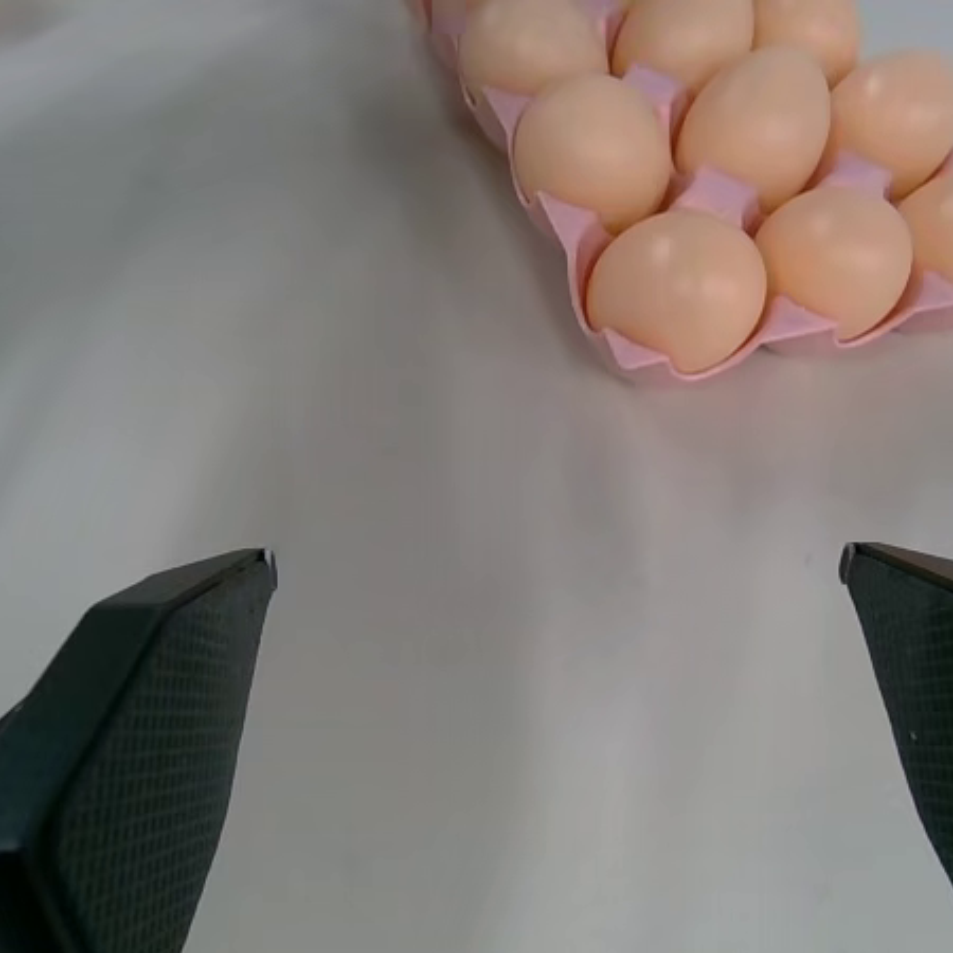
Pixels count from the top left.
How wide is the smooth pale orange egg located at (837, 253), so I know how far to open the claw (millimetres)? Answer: 38
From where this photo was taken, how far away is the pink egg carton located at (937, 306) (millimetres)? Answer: 214
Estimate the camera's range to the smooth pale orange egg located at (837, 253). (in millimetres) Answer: 200
